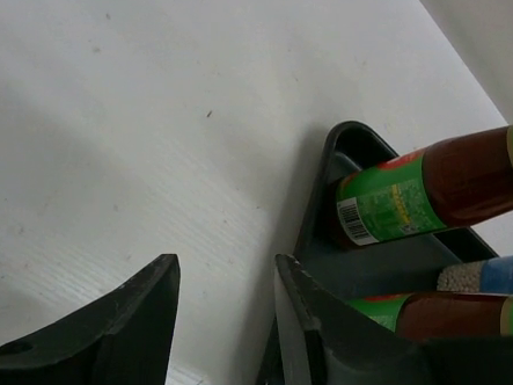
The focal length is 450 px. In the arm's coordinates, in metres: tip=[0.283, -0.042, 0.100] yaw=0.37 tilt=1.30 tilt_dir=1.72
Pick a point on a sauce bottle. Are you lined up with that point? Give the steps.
Sauce bottle: pixel (462, 181)
Spot straight below the gripper: (111, 297)
Offset right in the image ~ 0.145 m
Offset up in the image ~ 0.063 m
Image right, in the arm's axes = (cos(yaw), sin(yaw)) = (cos(0.37), sin(0.37)) = (0.932, 0.362)
Image up, in the arm's axes = (-sin(yaw), cos(yaw)) = (-0.362, 0.932)
Move = offset right * image right + offset up * image up = 0.145 * (0.932, 0.362) + 0.063 * (-0.362, 0.932) = (0.112, 0.111) m
New position = tip + move = (0.283, -0.042) + (0.112, 0.111) = (0.395, 0.069) m
Distance to move = sqrt(0.112**2 + 0.111**2) = 0.158 m
Lined up (within 0.02 m)? 0.158 >= 0.02, so no
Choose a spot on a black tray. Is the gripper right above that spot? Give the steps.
Black tray: pixel (401, 266)
Spot straight below the gripper: (111, 297)
Offset right in the image ~ 0.241 m
Offset up in the image ~ 0.048 m
Image right, in the arm's axes = (cos(yaw), sin(yaw)) = (cos(0.37), sin(0.37)) = (0.932, 0.362)
Image up, in the arm's axes = (-sin(yaw), cos(yaw)) = (-0.362, 0.932)
Move = offset right * image right + offset up * image up = 0.241 * (0.932, 0.362) + 0.048 * (-0.362, 0.932) = (0.207, 0.132) m
New position = tip + move = (0.283, -0.042) + (0.207, 0.132) = (0.490, 0.090) m
Distance to move = sqrt(0.207**2 + 0.132**2) = 0.246 m
Lined up (within 0.02 m)? 0.246 >= 0.02, so no
